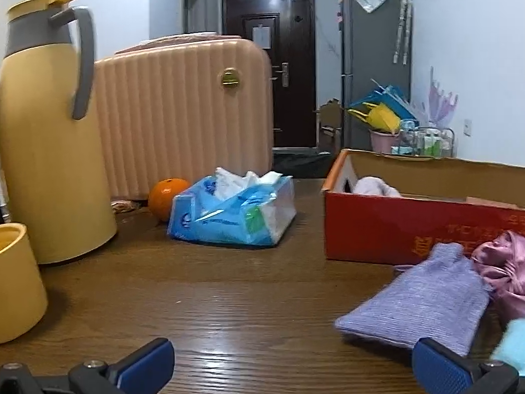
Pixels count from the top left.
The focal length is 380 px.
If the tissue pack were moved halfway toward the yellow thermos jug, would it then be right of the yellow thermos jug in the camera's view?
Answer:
yes
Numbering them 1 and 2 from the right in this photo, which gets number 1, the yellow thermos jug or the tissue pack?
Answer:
the tissue pack
